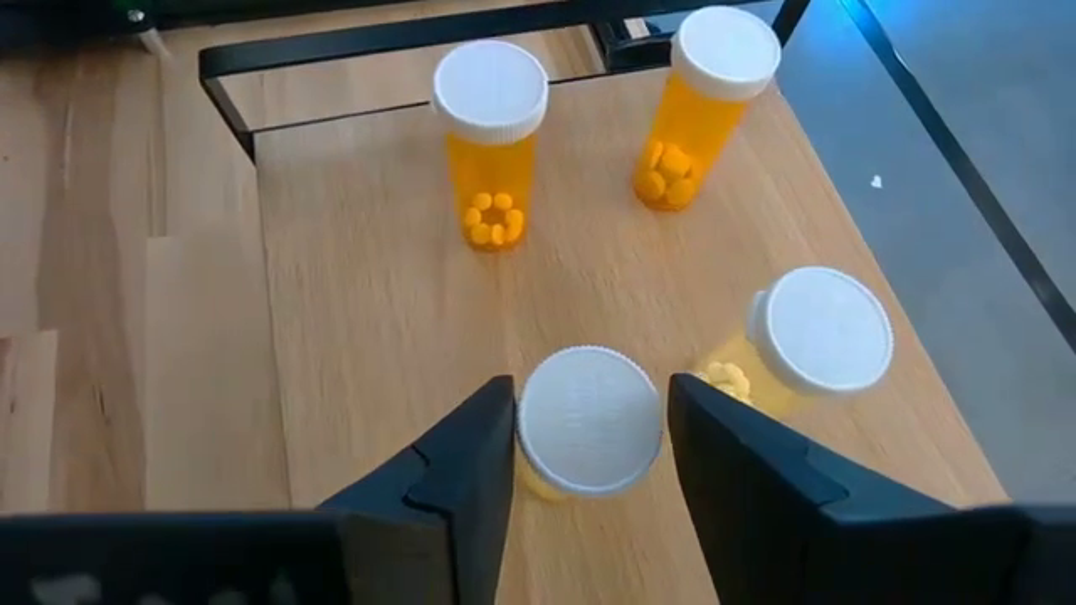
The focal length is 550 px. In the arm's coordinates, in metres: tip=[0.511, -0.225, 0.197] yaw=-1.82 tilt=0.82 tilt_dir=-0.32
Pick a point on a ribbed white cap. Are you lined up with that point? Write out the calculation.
Ribbed white cap: pixel (727, 44)
Spot straight below the gripper: (601, 396)
Error right in the image: about 0.032 m
Error up in the image: about 0.086 m
Image right, in the arm's axes = (cos(yaw), sin(yaw)) = (cos(-1.82), sin(-1.82)) = (-0.247, -0.969)
Image up, in the arm's axes = (-sin(yaw), cos(yaw)) = (0.969, -0.247)
Move = error right * image right + error up * image up = 0.032 * (-0.247, -0.969) + 0.086 * (0.969, -0.247) = (0.075, -0.052) m
New position = tip + move = (0.511, -0.225) + (0.075, -0.052) = (0.586, -0.277) m
Distance to move = sqrt(0.075^2 + (-0.052)^2) = 0.091 m
Lined up (within 0.02 m)? 0.091 >= 0.02, so no
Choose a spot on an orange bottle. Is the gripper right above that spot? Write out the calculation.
Orange bottle: pixel (491, 81)
Spot straight below the gripper: (601, 396)
Error right in the image: about -0.026 m
Error up in the image: about 0.068 m
Image right, in the arm's axes = (cos(yaw), sin(yaw)) = (cos(-1.82), sin(-1.82)) = (-0.247, -0.969)
Image up, in the arm's axes = (-sin(yaw), cos(yaw)) = (0.969, -0.247)
Move = error right * image right + error up * image up = -0.026 * (-0.247, -0.969) + 0.068 * (0.969, -0.247) = (0.072, 0.008) m
New position = tip + move = (0.511, -0.225) + (0.072, 0.008) = (0.583, -0.217) m
Distance to move = sqrt(0.072^2 + 0.008^2) = 0.072 m
Lined up (within 0.02 m)? 0.072 >= 0.02, so no
